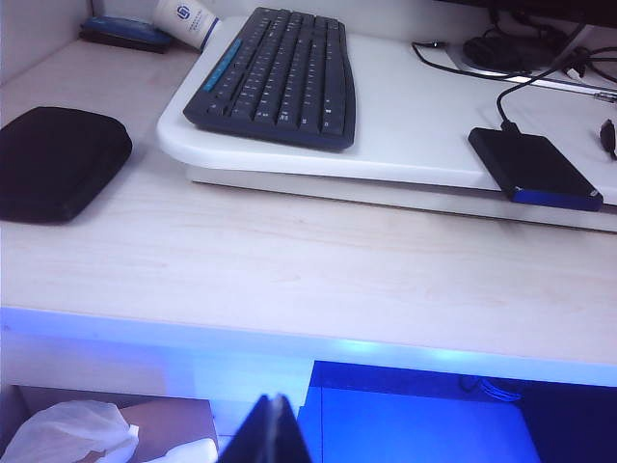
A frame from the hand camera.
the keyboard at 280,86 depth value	46.1 centimeters
